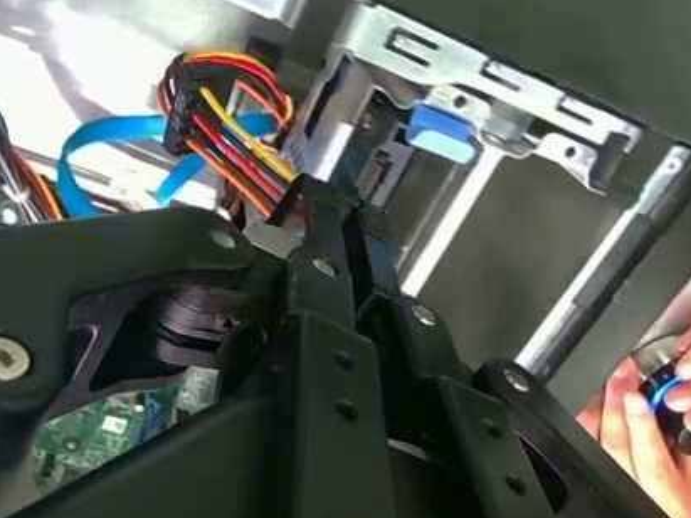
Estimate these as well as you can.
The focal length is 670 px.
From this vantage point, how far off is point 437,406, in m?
roughly 0.099 m

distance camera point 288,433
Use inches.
roughly 3.0 in

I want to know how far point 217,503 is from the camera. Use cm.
roughly 6.9 cm

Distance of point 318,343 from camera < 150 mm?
yes

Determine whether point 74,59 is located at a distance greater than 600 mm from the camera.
no

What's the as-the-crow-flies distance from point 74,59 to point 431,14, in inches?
roughly 8.3 in

